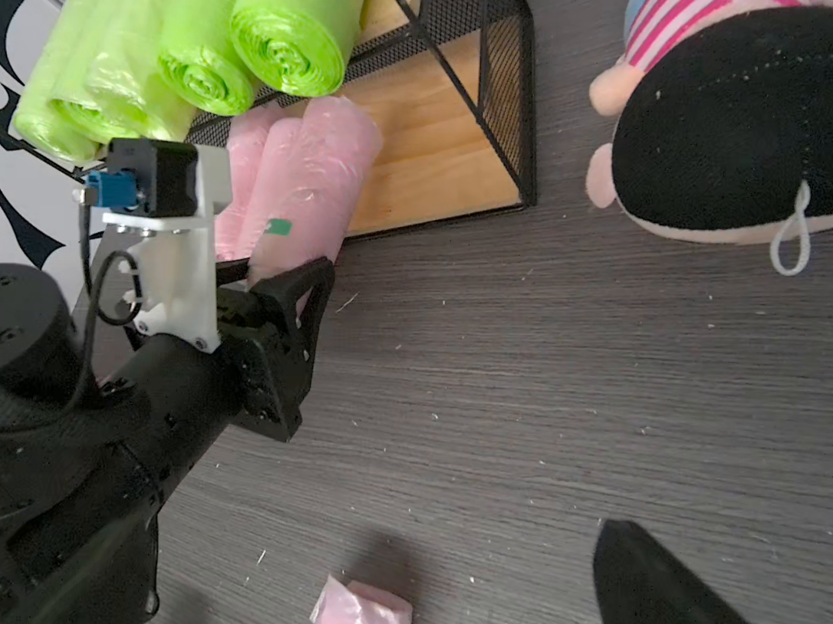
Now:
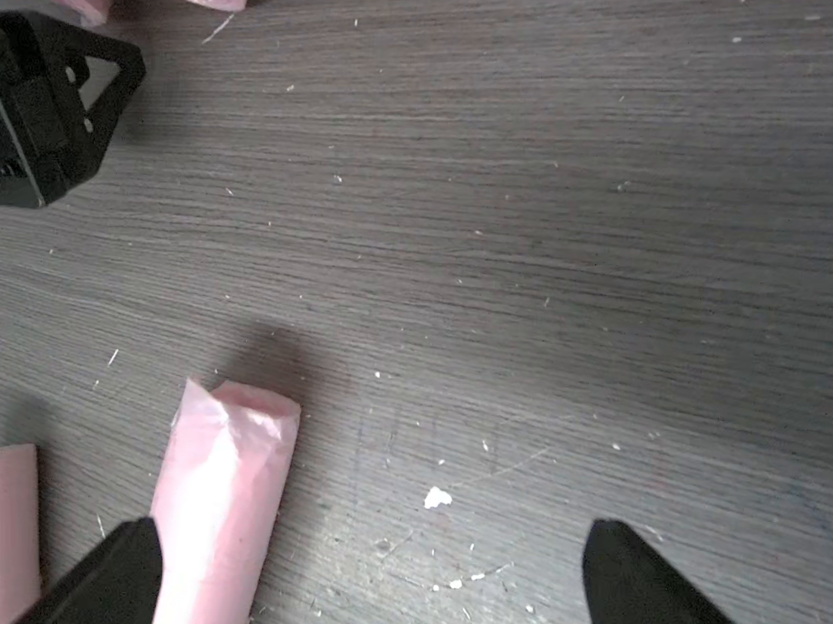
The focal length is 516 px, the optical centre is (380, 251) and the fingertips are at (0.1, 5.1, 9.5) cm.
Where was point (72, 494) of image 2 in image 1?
out of view
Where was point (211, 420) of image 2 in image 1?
[349, 611]
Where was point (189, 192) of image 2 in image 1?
[324, 422]
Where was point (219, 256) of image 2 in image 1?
[346, 474]
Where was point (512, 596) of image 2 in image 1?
out of view
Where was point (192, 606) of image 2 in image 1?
out of view
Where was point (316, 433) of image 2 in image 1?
out of view
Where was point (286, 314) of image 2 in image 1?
[398, 525]
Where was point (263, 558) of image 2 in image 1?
out of view
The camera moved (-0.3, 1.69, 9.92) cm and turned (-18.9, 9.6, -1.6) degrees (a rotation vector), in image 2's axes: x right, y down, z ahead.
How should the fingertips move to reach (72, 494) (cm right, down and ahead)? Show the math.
Same point in image 1: out of view, so can't triangulate
Estimated depth ≈ 27.4 cm
Right of the camera ≈ -16.3 cm
Down from the camera ≈ 12.0 cm
Offset = (right, down, depth) - fingertips = (-16.3, 12.0, 27.4) - (0.1, 5.1, 9.5) = (-16.4, 6.9, 17.9) cm
If I closed now, would that point be between the fingertips? no
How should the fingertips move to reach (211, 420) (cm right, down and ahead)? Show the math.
Same point in image 1: (349, 611)
Lens distortion: small
Without the rotation = (349, 611) rotated by (18.9, -9.6, 1.6) degrees = (264, 402)
Parallax in x = 264 - 211 = 53 px
Pixels from centre = 264 - 380 = -116 px
Depth = (focal length * move right - pixels from centre * move ahead) / parallax = (516 * (-0.3) - (-116) * 9.92) / 53 = (-154.8 - (-1150.72)) / 53 = 995.92 / 53 = 18.8 cm
Right of the camera ≈ -6.1 cm
Down from the camera ≈ 5.7 cm
Offset = (right, down, depth) - fingertips = (-6.1, 5.7, 18.8) - (0.1, 5.1, 9.5) = (-6.2, 0.6, 9.3) cm
If I closed now, would that point be between the fingertips? no
